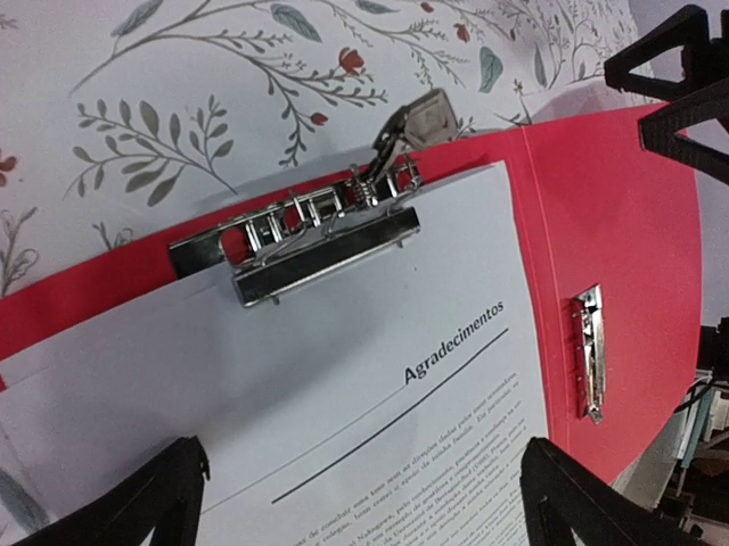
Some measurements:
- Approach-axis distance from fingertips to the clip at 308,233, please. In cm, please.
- roughly 5.3 centimetres
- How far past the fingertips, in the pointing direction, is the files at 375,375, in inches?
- roughly 1.8 inches
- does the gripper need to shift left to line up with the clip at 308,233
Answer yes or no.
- yes
